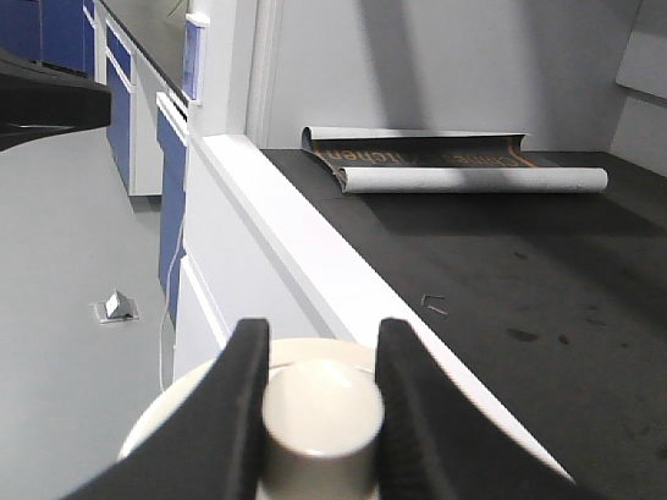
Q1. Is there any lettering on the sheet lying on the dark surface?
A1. Yes, there is lettering printed on the sheet.

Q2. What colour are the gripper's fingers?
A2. The gripper's fingers are black.

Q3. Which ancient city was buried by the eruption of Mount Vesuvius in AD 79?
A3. Pompeii was buried by the eruption of Mount Vesuvius in AD 79.

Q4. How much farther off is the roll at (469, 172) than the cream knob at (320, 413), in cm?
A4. 70.3 cm

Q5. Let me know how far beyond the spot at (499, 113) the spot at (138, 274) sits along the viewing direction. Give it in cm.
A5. 107.8 cm

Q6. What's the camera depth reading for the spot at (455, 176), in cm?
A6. 79.4 cm

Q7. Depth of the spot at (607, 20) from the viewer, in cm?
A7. 104.4 cm

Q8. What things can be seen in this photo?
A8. There is a partly rolled-up printed sheet on a dark surface, a pale round object with a knob between gripper fingers, blue and white panels, and a grey floor.

